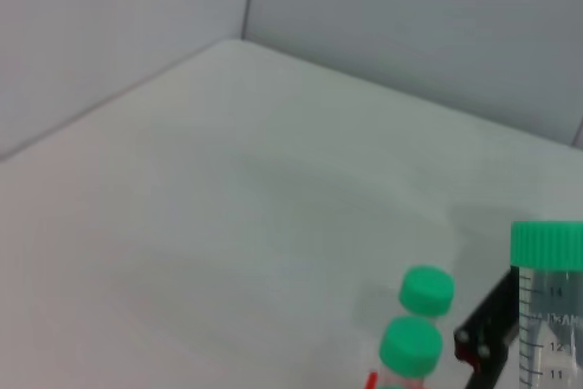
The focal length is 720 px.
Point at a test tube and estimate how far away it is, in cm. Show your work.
Position in the image: (413, 343)
Edges: (381, 349), (438, 359)
Size in the image = sqrt((438 - 381)^2 + (359 - 349)^2) = 58 px
Physical size: about 2.0 cm
Depth = focal length * physical size / size in the image = 720 * 2.0 / 58 = 24.8 cm
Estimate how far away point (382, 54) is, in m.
0.766
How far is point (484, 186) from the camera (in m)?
0.628
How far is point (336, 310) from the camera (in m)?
0.432
